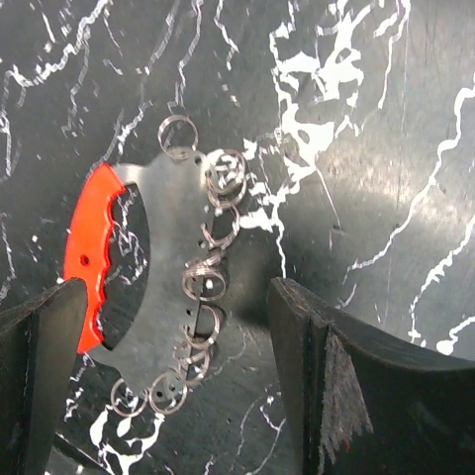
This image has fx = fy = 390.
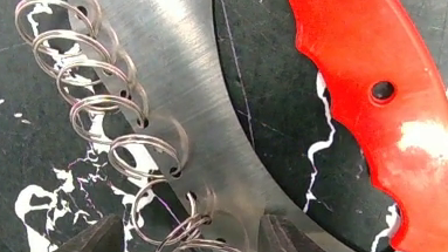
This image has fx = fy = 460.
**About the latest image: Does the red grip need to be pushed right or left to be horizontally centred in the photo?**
Left.

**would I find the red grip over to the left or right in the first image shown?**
Left.

